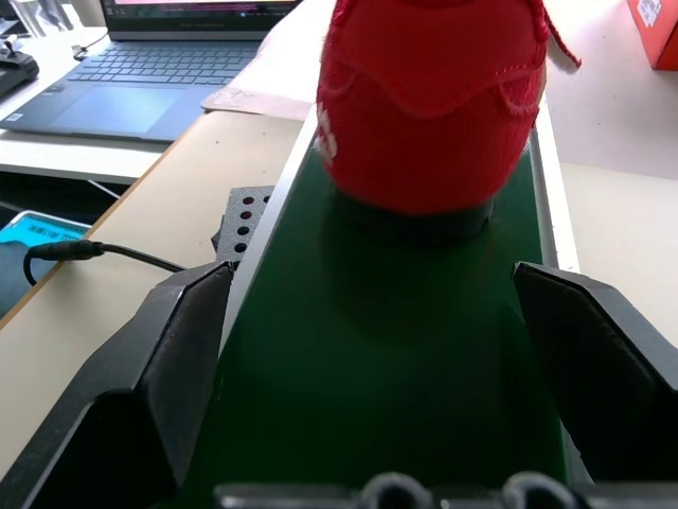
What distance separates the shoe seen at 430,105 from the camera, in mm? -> I'd say 97 millimeters.
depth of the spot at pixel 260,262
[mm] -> The depth is 124 millimeters.
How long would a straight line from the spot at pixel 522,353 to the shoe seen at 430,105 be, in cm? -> Straight line: 6.2 centimeters.
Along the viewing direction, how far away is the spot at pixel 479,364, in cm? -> 9.9 centimeters from the camera.
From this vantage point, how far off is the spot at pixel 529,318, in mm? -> 97 millimeters.
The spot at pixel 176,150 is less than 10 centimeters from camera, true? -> No
